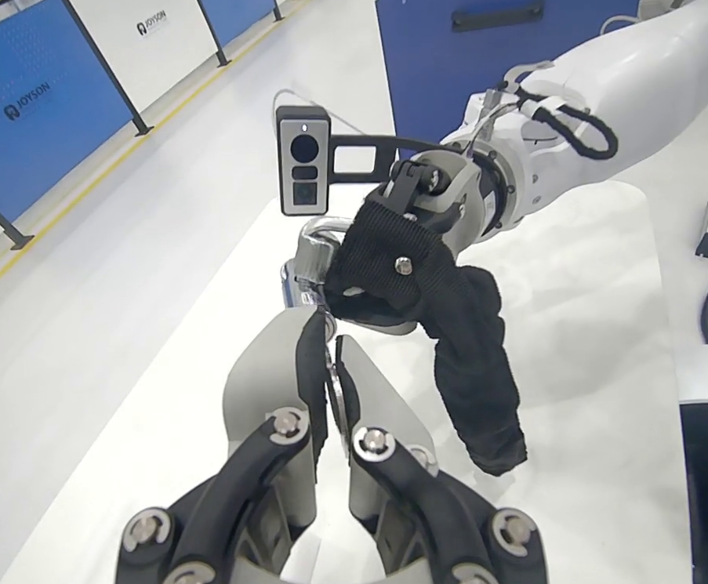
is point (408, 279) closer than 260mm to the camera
Yes
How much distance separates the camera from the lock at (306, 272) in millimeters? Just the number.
151
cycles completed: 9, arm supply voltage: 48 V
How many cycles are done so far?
9 cycles
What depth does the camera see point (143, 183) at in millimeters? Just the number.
2547
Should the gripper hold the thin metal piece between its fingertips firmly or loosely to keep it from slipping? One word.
Firmly
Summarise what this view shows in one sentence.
A two-fingered gripper pinches a small thin metal piece next to a shiny metal padlock-like object held by a black fabric-covered hand on a white robot arm, above a white table.
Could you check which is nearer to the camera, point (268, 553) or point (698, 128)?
point (268, 553)
